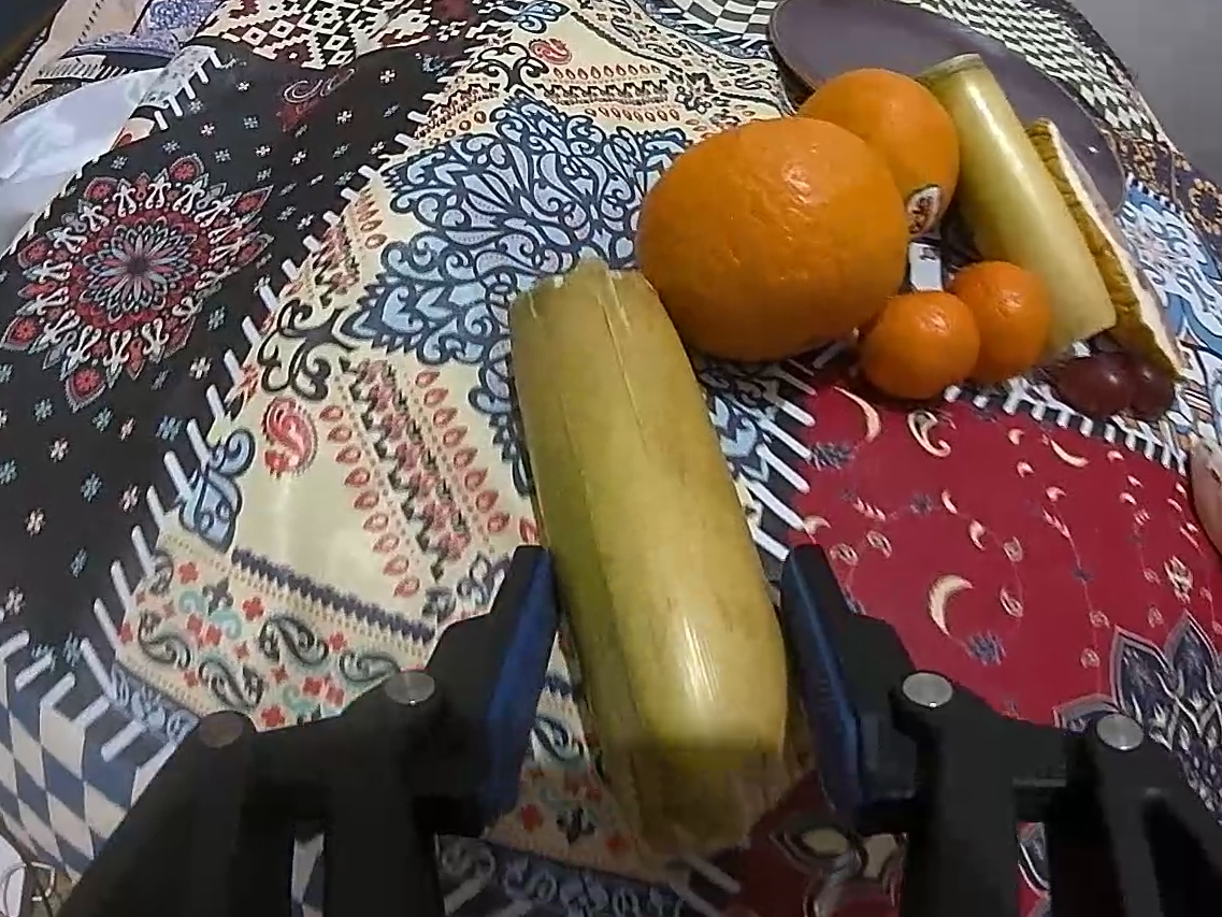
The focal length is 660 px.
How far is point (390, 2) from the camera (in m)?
0.251
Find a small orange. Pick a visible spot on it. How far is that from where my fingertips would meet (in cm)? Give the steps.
Where the fingertips would meet: at (675, 569), depth ~ 13.1 cm
Small orange: at (921, 346), depth ~ 15.9 cm
Forward = object depth - fingertip depth = 15.9 - 13.1 = 2.8 cm
Right of the fingertips ~ 6.2 cm
Down from the fingertips ~ -4.7 cm
Straight-line distance = sqrt(forward**2 + right**2 + down**2) = sqrt(2.8**2 + 6.2**2 + (-4.7)**2) = 8.3 cm
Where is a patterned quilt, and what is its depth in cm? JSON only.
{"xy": [211, 453], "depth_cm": 12.1}
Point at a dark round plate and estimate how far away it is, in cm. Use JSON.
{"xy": [825, 36], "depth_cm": 28.5}
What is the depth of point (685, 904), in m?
0.095
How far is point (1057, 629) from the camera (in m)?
0.133
